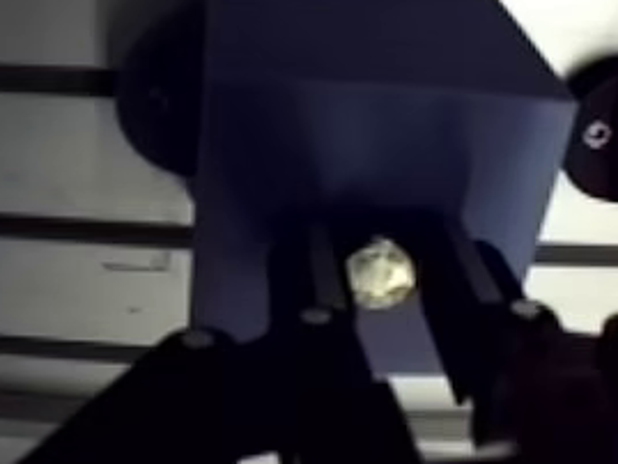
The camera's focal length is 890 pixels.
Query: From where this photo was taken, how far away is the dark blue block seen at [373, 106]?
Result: Around 6.6 in.
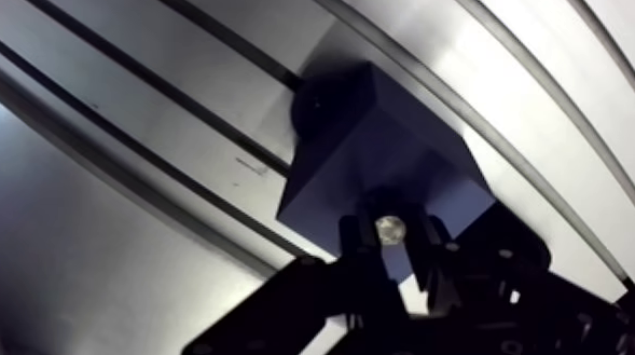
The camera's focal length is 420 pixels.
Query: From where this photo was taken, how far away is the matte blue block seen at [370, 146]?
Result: Around 6.8 in.
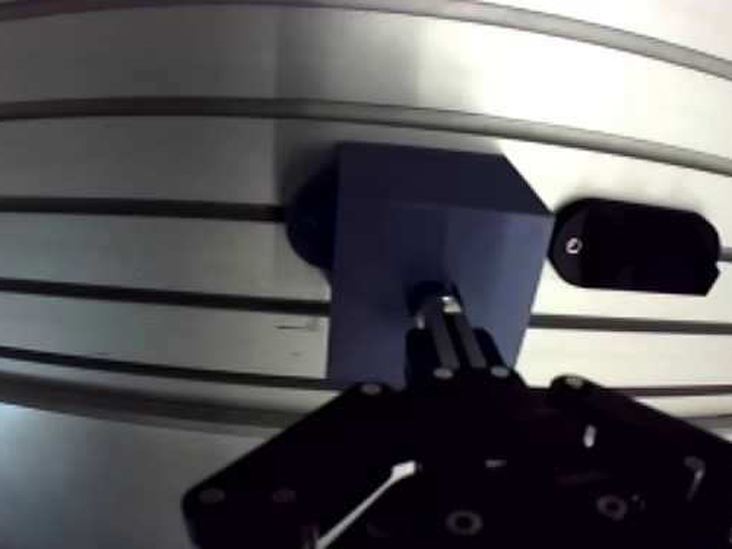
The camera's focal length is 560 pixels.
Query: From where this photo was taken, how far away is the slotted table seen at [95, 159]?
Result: Around 9.4 in.
